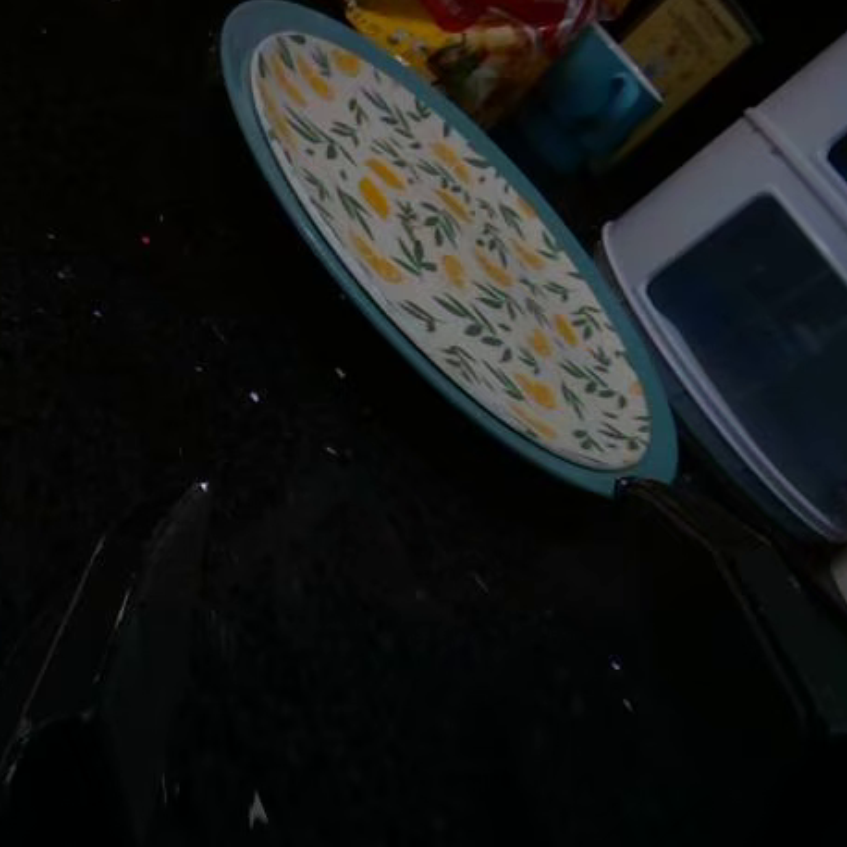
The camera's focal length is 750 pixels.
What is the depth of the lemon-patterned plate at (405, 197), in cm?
25.4
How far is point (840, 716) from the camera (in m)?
0.064
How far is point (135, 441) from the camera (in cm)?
13.4
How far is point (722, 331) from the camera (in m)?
0.405
